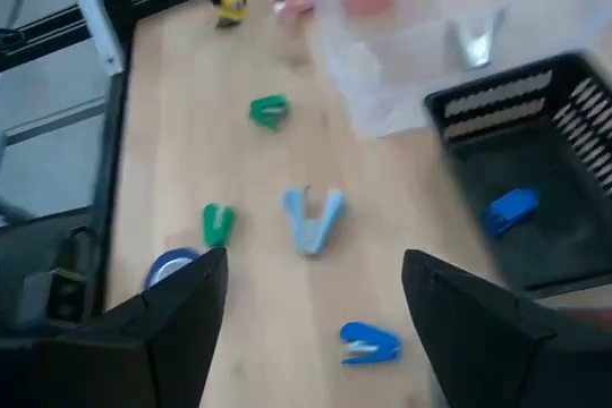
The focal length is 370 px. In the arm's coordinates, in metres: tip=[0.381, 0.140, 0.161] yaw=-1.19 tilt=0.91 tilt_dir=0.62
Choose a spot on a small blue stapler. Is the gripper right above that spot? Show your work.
Small blue stapler: pixel (367, 341)
Where the gripper would land: (369, 344)
Gap right in the picture ~ 0.000 m
Gap up in the picture ~ 0.002 m
Picture right, in the arm's axes = (cos(yaw), sin(yaw)) = (cos(-1.19), sin(-1.19)) = (0.372, -0.928)
Picture up, in the arm's axes = (-sin(yaw), cos(yaw)) = (0.928, 0.372)
Move = gap right * picture right + gap up * picture up = 0.000 * (0.372, -0.928) + 0.002 * (0.928, 0.372) = (0.002, 0.001) m
Goal = tip + move = (0.381, 0.140) + (0.002, 0.001) = (0.383, 0.141) m
Distance to move = sqrt(0.002**2 + 0.001**2) = 0.002 m
Lined up (within 0.02 m)? 0.002 < 0.02, so yes
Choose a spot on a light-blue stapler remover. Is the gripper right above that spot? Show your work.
Light-blue stapler remover: pixel (314, 224)
Where the gripper would land: (369, 344)
Gap right in the picture ~ -0.033 m
Gap up in the picture ~ 0.091 m
Picture right, in the arm's axes = (cos(yaw), sin(yaw)) = (cos(-1.19), sin(-1.19)) = (0.372, -0.928)
Picture up, in the arm's axes = (-sin(yaw), cos(yaw)) = (0.928, 0.372)
Move = gap right * picture right + gap up * picture up = -0.033 * (0.372, -0.928) + 0.091 * (0.928, 0.372) = (0.072, 0.064) m
Goal = tip + move = (0.381, 0.140) + (0.072, 0.064) = (0.453, 0.204) m
Distance to move = sqrt(0.072**2 + 0.064**2) = 0.096 m
Lined up (within 0.02 m)? 0.096 >= 0.02, so no
